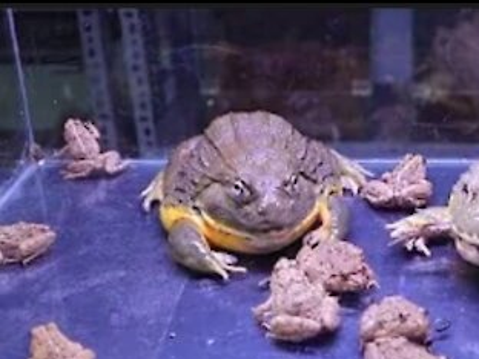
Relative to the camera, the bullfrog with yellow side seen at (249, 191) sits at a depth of 91.8 cm.
